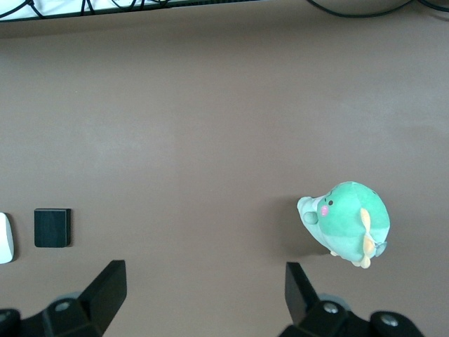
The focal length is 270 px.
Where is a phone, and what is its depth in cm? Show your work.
Location: (52, 227)
Endpoints: (52, 208), (52, 247)
Size in the image = 247 - 208 = 39 px
Actual size ~ 8.4 cm
Depth = focal length * actual size / size in the image = 270 * 8.4 / 39 = 58.2 cm
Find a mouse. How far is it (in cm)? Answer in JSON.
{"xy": [5, 237], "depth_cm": 58.6}
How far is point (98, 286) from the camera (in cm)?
12.1
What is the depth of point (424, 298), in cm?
56.8
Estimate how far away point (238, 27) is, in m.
0.58
